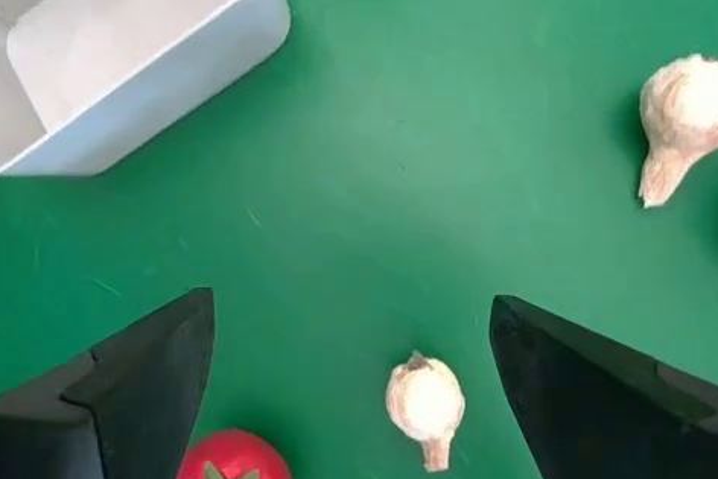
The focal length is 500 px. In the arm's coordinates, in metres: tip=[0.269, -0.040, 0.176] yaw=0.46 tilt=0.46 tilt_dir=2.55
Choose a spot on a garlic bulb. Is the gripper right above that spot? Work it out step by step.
Garlic bulb: at (697, 93)
Going straight down, the gripper lands at: (404, 270)
Gap right in the image ≈ 0.133 m
Gap up in the image ≈ 0.084 m
Image right, in the arm's axes = (cos(yaw), sin(yaw)) = (cos(0.46), sin(0.46)) = (0.896, 0.444)
Image up, in the arm's axes = (-sin(yaw), cos(yaw)) = (-0.444, 0.896)
Move = gap right × image right + gap up × image up = 0.133 × (0.896, 0.444) + 0.084 × (-0.444, 0.896) = (0.082, 0.134) m
Goal = tip + move = (0.269, -0.040) + (0.082, 0.134) = (0.351, 0.094) m
Distance to move = √(0.082² + 0.134²) = 0.157 m
Lined up (within 0.02 m)? 0.157 ≥ 0.02, so no
